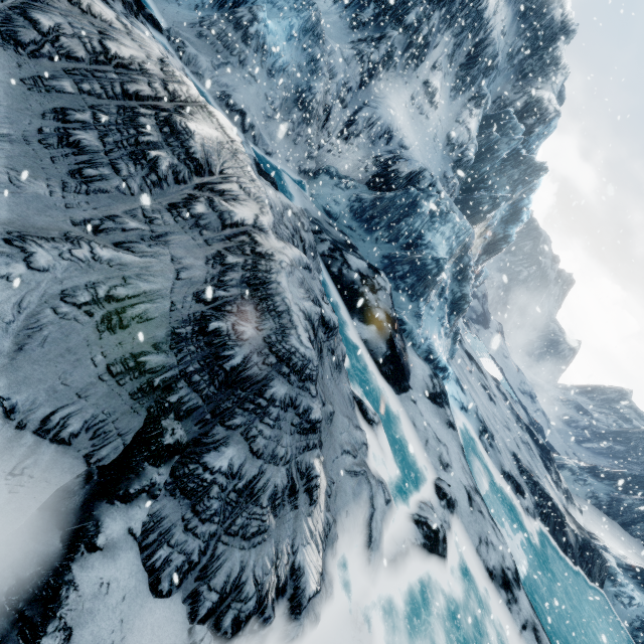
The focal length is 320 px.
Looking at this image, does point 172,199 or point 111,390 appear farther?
point 172,199

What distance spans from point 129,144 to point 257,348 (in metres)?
3.70

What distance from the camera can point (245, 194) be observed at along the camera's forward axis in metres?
6.03

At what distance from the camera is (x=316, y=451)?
15.2 ft

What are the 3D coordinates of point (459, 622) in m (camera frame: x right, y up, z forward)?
(2.95, -6.45, 6.91)

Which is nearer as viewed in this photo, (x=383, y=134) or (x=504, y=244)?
(x=383, y=134)

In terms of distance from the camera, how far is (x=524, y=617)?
8.70m

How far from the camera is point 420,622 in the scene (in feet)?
19.7

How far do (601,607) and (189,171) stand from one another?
30703 mm

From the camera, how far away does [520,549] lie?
42.5ft

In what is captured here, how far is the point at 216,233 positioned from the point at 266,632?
5.19 metres

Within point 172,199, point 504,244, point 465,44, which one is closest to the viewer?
point 172,199

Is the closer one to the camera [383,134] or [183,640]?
[183,640]

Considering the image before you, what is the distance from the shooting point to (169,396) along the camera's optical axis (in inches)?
139

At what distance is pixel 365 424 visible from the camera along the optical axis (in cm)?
777

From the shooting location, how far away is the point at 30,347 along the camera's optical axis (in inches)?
119

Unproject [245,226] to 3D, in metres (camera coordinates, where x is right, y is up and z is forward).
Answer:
(-1.32, 1.63, 5.51)

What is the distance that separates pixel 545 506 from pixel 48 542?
23.0m

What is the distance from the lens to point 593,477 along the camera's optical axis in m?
35.2

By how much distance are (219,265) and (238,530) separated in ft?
11.1

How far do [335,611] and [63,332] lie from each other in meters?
5.02

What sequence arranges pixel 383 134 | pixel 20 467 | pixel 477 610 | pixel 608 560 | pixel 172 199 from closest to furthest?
1. pixel 20 467
2. pixel 172 199
3. pixel 477 610
4. pixel 383 134
5. pixel 608 560

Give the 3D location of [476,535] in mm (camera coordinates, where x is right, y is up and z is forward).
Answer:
(4370, -6049, 9109)
